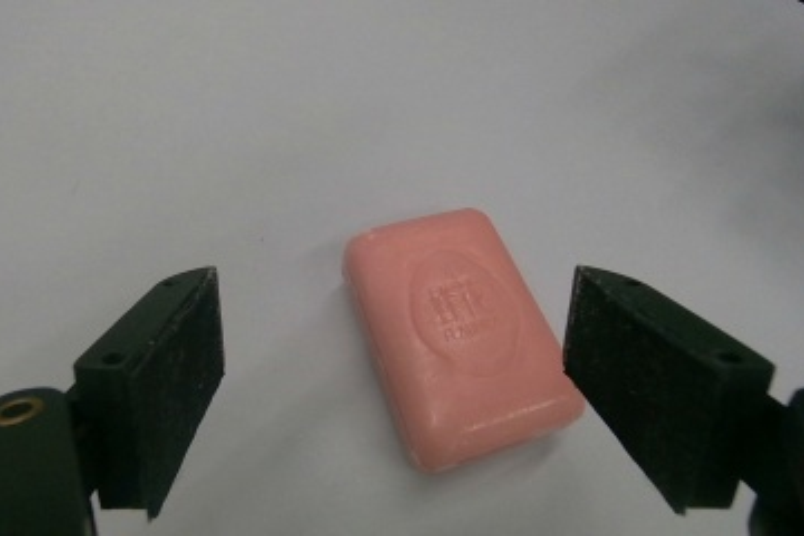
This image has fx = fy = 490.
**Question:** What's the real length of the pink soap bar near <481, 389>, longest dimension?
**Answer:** roughly 73 mm

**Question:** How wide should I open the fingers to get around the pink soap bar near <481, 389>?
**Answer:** roughly 50 mm

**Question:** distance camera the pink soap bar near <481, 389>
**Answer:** roughly 132 mm

